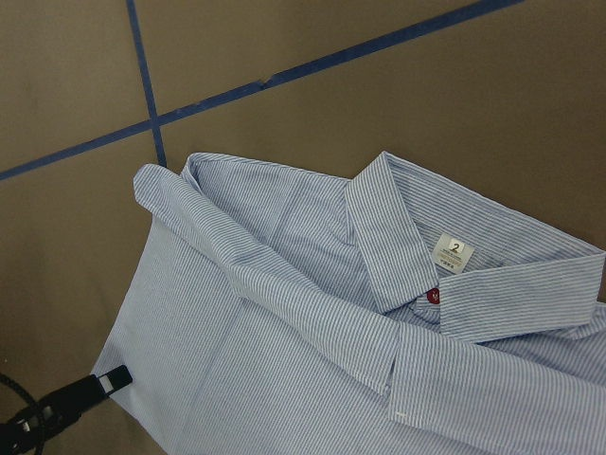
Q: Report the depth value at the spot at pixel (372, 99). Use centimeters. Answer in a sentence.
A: From where the picture was taken, the spot at pixel (372, 99) is about 34.6 centimeters away.
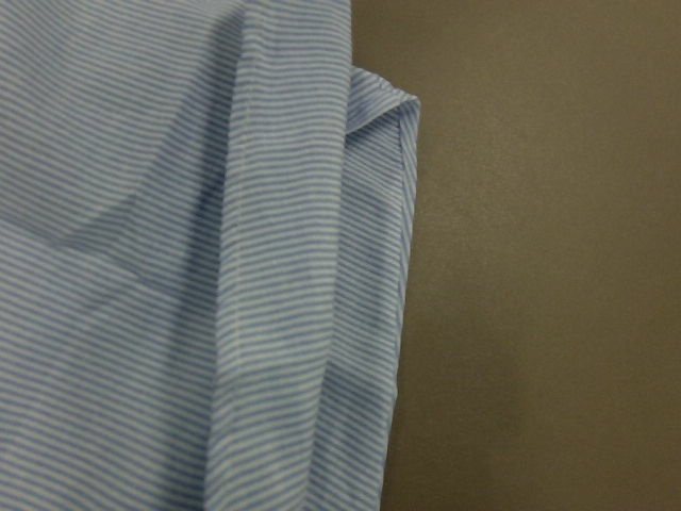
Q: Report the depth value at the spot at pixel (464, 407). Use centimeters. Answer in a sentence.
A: From where the picture was taken, the spot at pixel (464, 407) is about 17.7 centimeters away.
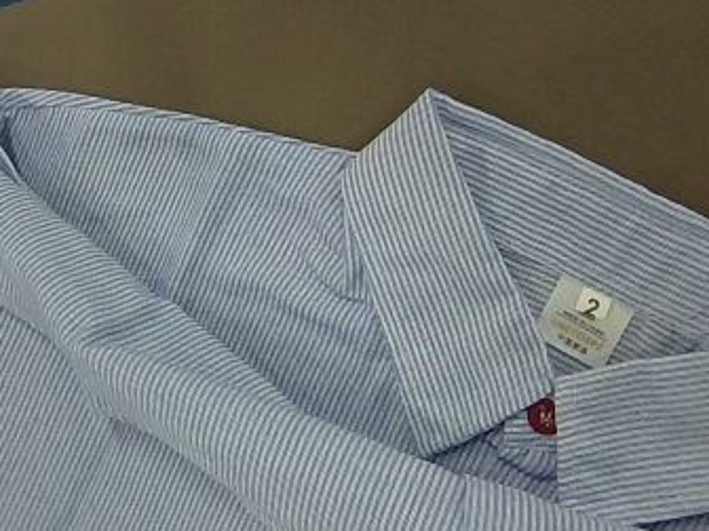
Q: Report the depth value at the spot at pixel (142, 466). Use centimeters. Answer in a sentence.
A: From where the picture was taken, the spot at pixel (142, 466) is about 38.6 centimeters away.
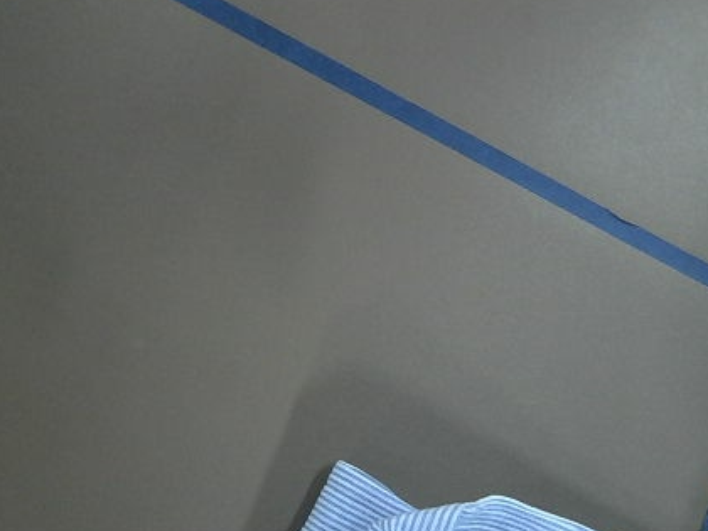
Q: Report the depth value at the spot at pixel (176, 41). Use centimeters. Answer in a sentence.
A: From where the picture was taken, the spot at pixel (176, 41) is about 32.6 centimeters away.
